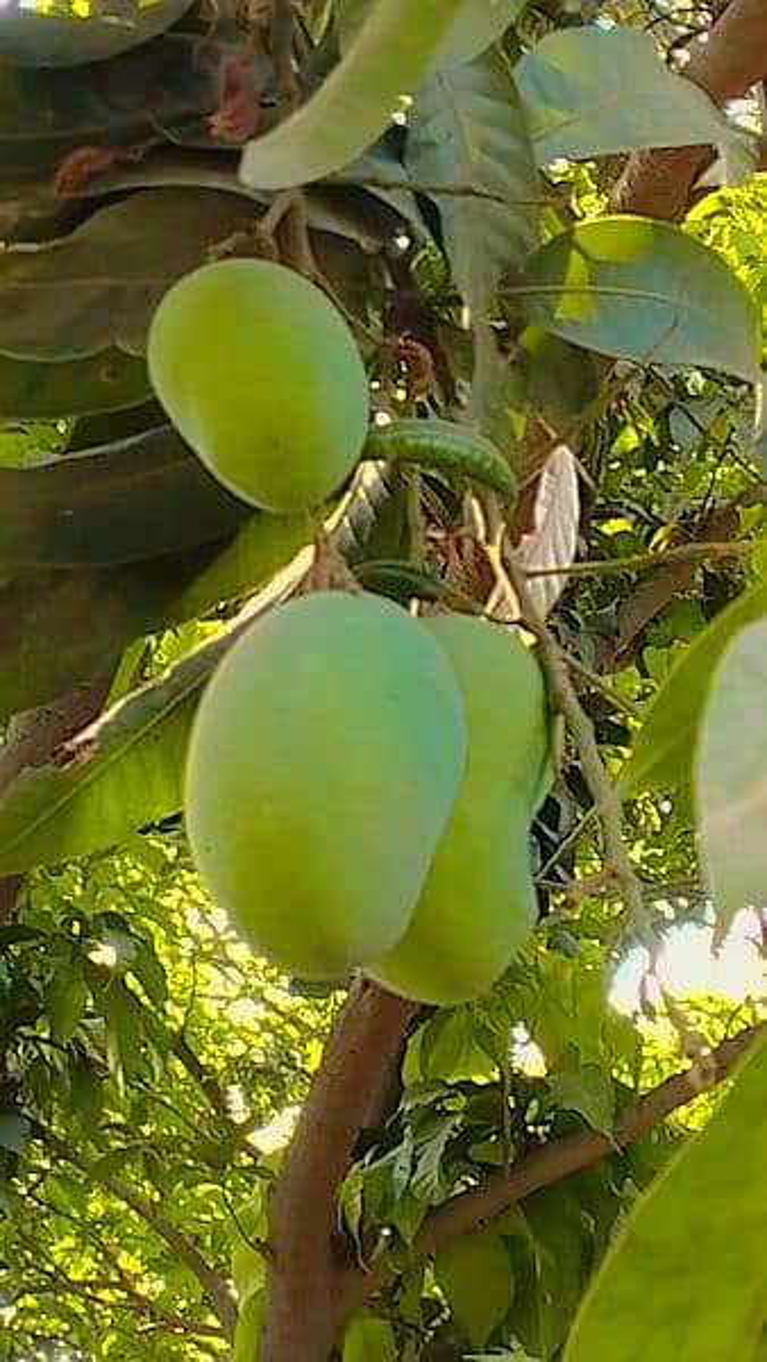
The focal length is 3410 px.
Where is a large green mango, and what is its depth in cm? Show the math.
Position in the image: (323, 779)
Endpoints: (296, 970), (350, 598)
Size in pixels = sqrt((350 - 296)**2 + (970 - 598)**2) = 376 px
Actual size ~ 9.4 cm
Depth = focal length * actual size / size in pixels = 3410 * 9.4 / 376 = 85.2 cm
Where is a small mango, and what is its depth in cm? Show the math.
Position in the image: (262, 382)
Endpoints: (198, 268), (325, 498)
Size in pixels = sqrt((325 - 198)**2 + (498 - 268)**2) = 263 px
Actual size ~ 7.1 cm
Depth = focal length * actual size / size in pixels = 3410 * 7.1 / 263 = 92.1 cm
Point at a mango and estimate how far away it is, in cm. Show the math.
Position in the image: (479, 825)
Endpoints: (448, 1006), (507, 629)
Size in pixels = sqrt((507 - 448)**2 + (1006 - 629)**2) = 382 px
Actual size ~ 10.1 cm
Depth = focal length * actual size / size in pixels = 3410 * 10.1 / 382 = 90.2 cm
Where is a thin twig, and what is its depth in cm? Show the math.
Position in the image: (600, 791)
Endpoints: (509, 555), (690, 1049)
Size in pixels = sqrt((690 - 509)**2 + (1049 - 555)**2) = 526 px
Actual size ~ 14.2 cm
Depth = focal length * actual size / size in pixels = 3410 * 14.2 / 526 = 92.1 cm
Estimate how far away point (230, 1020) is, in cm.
319.4
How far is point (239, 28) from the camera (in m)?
1.074
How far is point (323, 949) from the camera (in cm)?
84.2
